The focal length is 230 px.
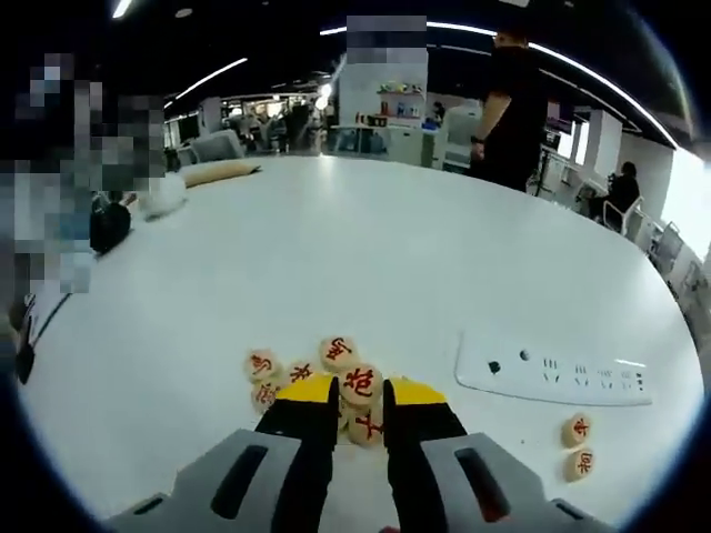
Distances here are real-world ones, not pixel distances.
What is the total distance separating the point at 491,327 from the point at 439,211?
243 mm

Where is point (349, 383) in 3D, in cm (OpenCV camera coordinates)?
(-0.5, 6.3, 12.1)

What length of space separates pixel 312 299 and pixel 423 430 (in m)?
0.165

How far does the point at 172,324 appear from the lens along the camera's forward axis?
17.8 cm

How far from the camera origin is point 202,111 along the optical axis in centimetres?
329.7

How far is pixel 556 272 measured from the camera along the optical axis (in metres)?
0.244

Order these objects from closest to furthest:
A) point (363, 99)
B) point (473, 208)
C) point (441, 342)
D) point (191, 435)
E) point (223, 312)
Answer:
point (191, 435)
point (441, 342)
point (223, 312)
point (473, 208)
point (363, 99)

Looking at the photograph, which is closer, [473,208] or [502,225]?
[502,225]

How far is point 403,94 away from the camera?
2.814 meters

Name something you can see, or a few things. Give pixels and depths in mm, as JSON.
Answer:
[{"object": "smooth white worktop", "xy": [367, 267], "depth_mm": 253}]

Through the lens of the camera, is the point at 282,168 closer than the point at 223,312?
No

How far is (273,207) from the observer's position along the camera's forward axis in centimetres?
39.3

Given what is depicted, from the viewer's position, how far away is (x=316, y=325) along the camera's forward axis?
0.625ft

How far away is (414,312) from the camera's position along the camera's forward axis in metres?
0.201

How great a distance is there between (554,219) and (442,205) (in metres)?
0.304

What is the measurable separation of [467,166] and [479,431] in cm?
228.7

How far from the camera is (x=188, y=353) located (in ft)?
0.514

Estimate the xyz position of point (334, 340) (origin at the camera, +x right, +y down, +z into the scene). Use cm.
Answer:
(-1.7, 5.0, 16.5)
